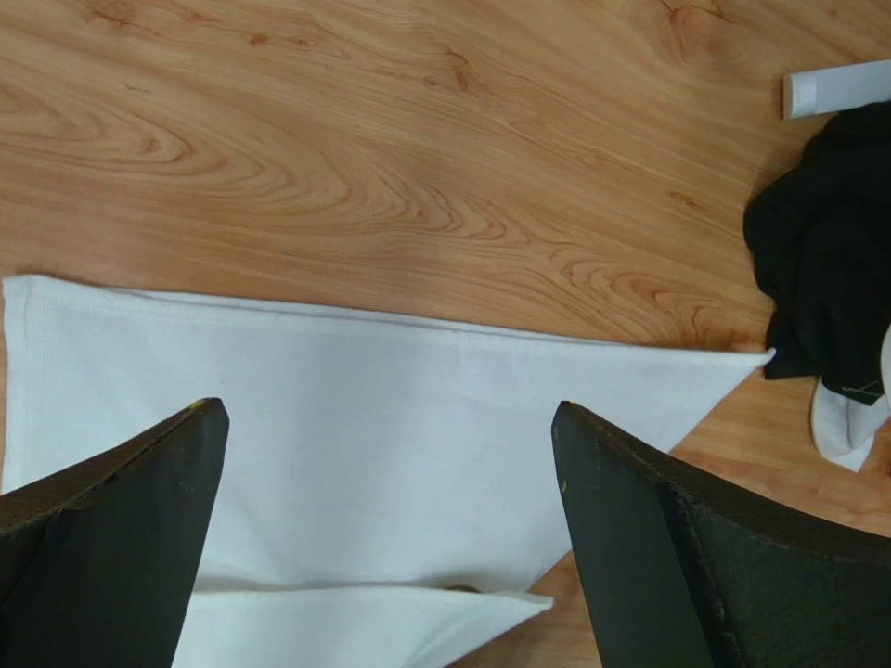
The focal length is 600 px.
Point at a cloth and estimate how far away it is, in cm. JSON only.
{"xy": [880, 186], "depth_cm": 37.9}
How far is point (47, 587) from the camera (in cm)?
7.3
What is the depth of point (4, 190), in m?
0.283
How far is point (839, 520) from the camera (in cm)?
51.6
